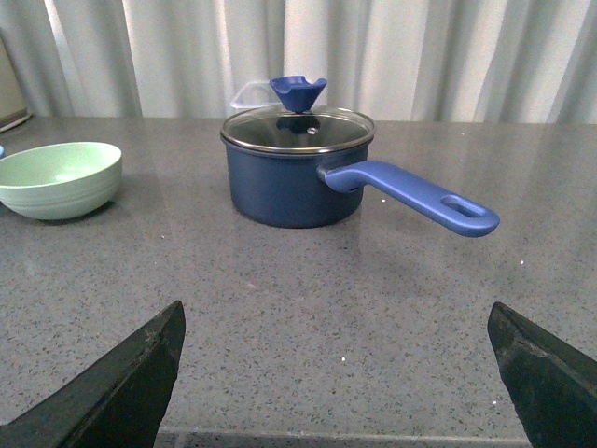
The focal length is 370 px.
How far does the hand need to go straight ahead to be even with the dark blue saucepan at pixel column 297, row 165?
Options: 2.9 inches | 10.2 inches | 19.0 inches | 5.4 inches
10.2 inches

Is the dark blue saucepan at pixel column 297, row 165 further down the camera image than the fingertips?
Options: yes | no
no

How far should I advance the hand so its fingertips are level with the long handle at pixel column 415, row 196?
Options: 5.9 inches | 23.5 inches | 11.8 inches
5.9 inches

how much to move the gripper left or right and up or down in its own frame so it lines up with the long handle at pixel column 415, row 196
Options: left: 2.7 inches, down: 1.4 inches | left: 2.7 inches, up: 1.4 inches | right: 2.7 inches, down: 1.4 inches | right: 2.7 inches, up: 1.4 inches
right: 2.7 inches, down: 1.4 inches

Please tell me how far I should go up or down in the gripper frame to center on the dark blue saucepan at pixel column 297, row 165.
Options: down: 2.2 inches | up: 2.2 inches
down: 2.2 inches

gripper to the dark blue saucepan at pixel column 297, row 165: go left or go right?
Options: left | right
left

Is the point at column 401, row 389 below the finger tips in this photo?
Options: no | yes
yes

